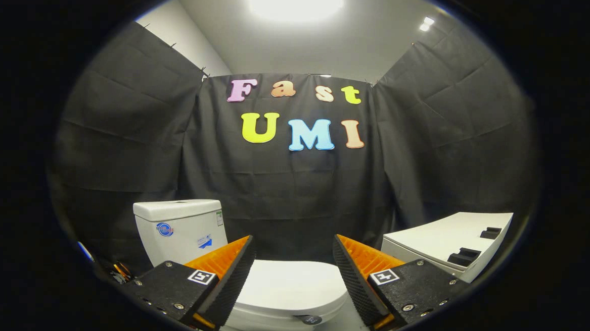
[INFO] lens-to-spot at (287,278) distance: 40.1 centimeters
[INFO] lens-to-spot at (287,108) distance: 131.9 centimeters
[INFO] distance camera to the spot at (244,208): 109.0 centimeters
